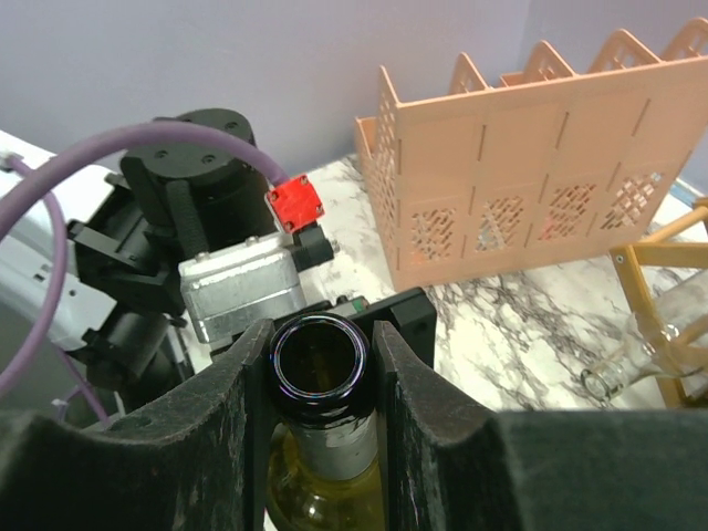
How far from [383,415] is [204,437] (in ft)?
0.171

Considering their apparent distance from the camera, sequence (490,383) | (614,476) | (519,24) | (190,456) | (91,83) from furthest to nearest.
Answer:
(519,24) > (91,83) > (490,383) > (190,456) > (614,476)

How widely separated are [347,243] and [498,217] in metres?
0.222

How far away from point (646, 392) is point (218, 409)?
0.567m

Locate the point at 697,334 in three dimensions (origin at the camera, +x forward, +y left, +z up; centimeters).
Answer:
(40.9, -29.2, -5.9)

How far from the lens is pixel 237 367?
0.333ft

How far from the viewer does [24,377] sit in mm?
574

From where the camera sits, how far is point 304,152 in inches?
31.66

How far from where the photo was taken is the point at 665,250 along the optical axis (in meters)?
0.405

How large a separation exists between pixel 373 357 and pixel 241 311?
69mm

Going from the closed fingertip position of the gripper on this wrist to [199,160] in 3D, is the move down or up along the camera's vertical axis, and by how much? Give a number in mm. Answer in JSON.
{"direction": "up", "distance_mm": 70}

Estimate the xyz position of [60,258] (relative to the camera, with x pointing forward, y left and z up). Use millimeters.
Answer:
(296, 184, 4)

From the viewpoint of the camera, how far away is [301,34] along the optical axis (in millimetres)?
668

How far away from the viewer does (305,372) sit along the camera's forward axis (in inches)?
5.17

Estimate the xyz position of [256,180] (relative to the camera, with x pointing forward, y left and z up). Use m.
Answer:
(0.243, 0.050, 0.043)

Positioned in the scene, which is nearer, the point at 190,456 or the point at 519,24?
the point at 190,456

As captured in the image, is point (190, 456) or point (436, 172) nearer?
point (190, 456)

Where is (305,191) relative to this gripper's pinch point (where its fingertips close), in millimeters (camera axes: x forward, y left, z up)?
(39, 11, 49)

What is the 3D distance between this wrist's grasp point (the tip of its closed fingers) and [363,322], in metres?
0.075

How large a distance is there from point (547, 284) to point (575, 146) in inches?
7.83

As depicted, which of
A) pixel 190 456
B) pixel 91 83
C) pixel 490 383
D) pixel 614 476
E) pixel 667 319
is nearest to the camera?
pixel 614 476

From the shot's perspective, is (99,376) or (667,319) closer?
(667,319)

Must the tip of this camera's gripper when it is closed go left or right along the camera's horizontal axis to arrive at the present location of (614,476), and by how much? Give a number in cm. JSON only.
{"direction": "right", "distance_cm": 2.5}

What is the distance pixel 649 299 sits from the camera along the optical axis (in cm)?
43.5

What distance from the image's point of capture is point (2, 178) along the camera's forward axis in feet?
0.950

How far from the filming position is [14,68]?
0.526 m

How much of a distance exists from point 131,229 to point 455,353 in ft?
1.286
